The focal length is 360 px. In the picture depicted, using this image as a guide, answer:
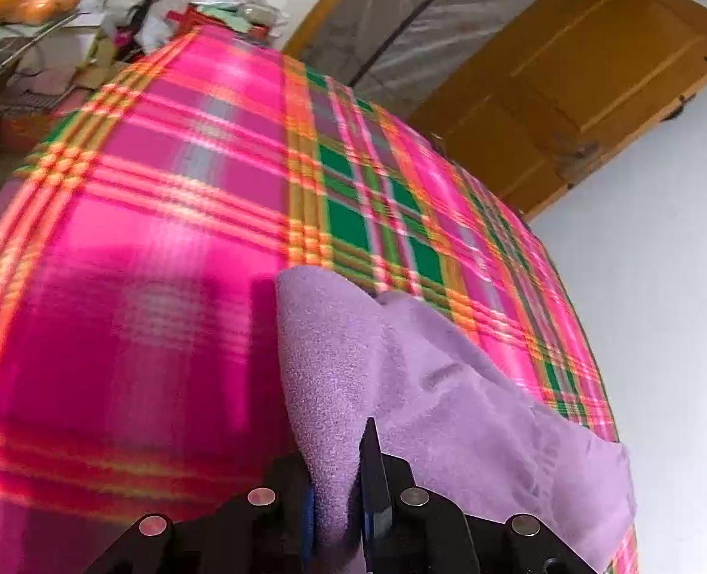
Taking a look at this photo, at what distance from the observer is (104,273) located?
118 mm

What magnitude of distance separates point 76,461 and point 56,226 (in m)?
0.098

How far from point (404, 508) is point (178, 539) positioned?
51 mm

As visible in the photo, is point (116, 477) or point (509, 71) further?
point (509, 71)

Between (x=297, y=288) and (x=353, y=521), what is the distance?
0.089 m

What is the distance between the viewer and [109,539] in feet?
0.226

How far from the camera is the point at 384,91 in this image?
1.713 metres

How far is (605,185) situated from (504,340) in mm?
1232

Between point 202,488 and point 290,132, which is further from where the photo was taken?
point 290,132

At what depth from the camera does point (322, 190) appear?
24.6cm

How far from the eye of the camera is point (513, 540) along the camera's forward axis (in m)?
0.053

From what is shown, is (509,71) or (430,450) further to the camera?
(509,71)

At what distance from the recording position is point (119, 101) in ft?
0.565

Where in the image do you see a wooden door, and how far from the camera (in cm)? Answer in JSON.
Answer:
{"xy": [593, 82], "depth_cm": 92.7}

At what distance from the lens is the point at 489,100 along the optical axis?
1.358 meters

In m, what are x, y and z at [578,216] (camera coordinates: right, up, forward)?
(0.859, 0.299, 1.161)

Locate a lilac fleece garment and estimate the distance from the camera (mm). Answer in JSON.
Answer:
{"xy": [460, 400], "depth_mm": 159}

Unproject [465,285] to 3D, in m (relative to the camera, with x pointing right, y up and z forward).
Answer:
(0.098, 0.003, 0.303)

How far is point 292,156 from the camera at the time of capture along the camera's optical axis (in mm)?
250
